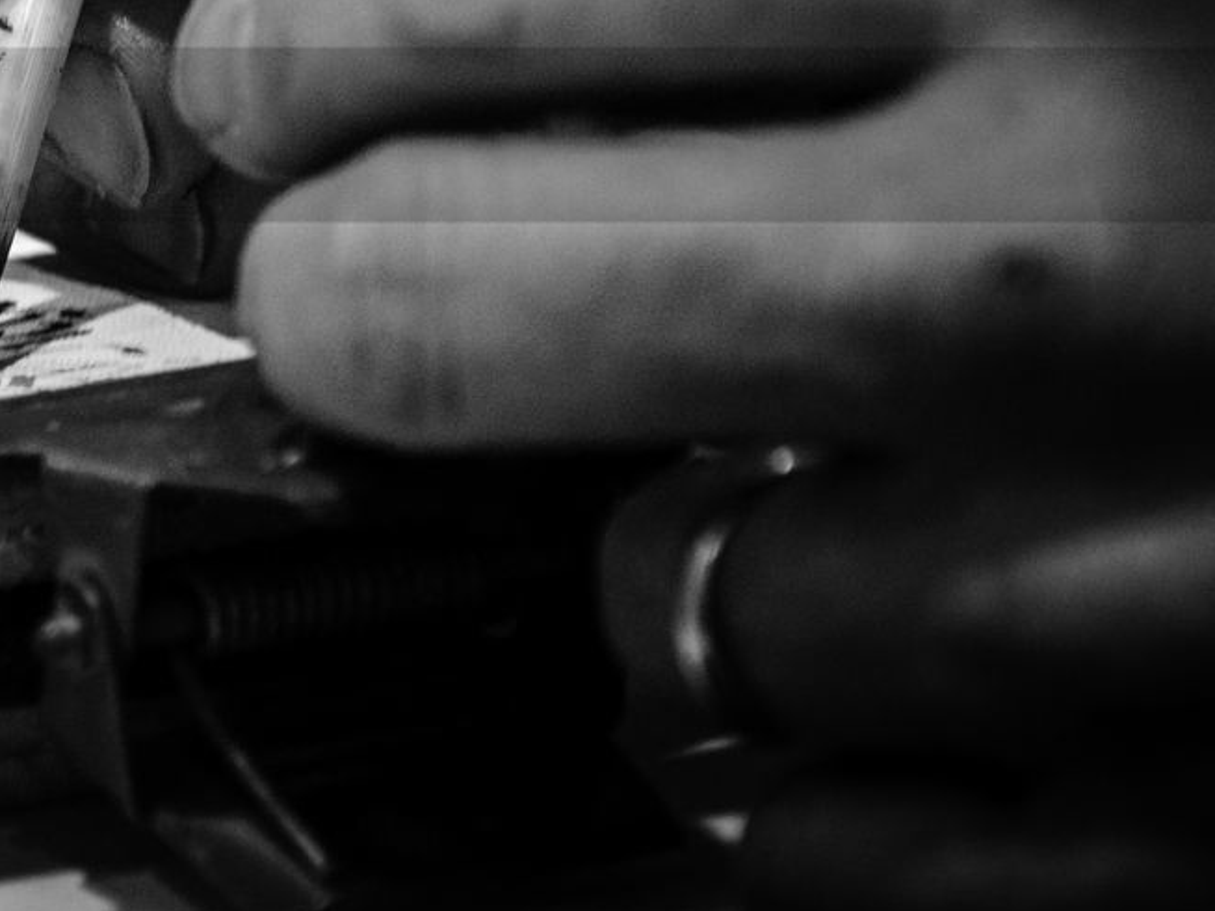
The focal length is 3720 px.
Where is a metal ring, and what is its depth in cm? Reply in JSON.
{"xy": [703, 595], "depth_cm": 25.1}
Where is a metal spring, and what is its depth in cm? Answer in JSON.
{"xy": [339, 594], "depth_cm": 27.4}
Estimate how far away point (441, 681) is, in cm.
28.1
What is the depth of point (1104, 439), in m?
0.230
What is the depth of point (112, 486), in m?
0.268
